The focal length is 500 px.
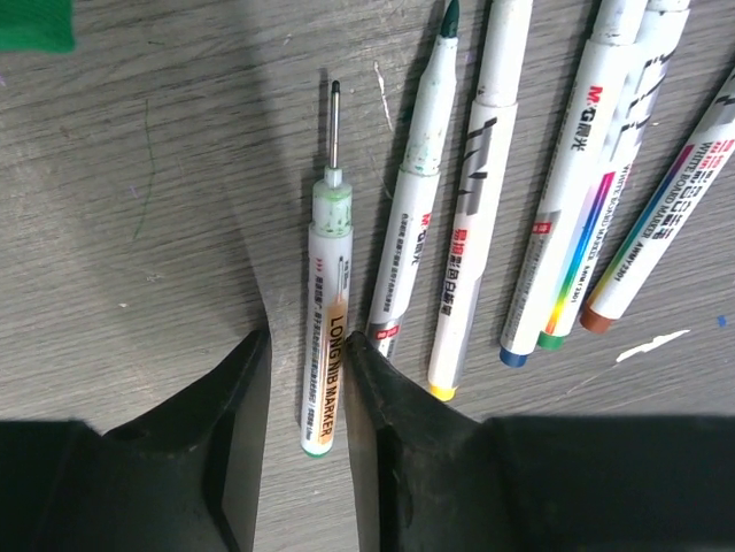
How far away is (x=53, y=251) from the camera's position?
114 millimetres

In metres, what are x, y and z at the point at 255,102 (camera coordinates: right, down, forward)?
(-0.025, -0.038, 0.107)

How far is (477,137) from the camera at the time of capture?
119mm

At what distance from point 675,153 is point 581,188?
36 millimetres

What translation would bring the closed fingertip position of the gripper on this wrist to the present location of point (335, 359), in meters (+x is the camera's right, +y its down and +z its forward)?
(0.010, 0.005, -0.002)

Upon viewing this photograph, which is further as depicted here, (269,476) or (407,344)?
(269,476)

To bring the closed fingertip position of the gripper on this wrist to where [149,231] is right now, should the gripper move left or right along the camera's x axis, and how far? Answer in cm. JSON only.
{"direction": "left", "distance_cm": 3.5}

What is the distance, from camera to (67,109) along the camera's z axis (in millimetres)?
97

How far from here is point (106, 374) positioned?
14.0 centimetres

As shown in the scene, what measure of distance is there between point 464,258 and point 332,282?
0.04 meters

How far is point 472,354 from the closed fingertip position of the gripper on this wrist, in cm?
6.3

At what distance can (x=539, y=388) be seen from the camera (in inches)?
7.83

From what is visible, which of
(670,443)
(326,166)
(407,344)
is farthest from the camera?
(407,344)

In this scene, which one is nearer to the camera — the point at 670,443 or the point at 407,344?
the point at 670,443

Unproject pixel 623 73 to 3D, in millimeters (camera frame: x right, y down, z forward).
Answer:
(56, -45, 116)

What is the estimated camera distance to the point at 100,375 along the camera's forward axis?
0.14 meters

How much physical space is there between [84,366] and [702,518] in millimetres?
147

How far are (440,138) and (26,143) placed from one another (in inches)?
3.56

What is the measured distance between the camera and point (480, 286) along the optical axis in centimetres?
14.8

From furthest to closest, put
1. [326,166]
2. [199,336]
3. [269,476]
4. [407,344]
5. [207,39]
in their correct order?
[269,476] → [407,344] → [199,336] → [326,166] → [207,39]

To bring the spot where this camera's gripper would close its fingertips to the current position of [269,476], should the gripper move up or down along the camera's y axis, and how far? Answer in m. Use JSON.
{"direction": "down", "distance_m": 0.059}

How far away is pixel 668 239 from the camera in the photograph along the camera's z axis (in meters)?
0.15

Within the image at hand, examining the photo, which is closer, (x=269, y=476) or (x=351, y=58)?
(x=351, y=58)

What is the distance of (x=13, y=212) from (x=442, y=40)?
0.10 metres

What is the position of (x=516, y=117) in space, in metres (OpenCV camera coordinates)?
(0.036, -0.039, 0.126)

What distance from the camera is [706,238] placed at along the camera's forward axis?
172 millimetres

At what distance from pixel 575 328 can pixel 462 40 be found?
0.11 metres
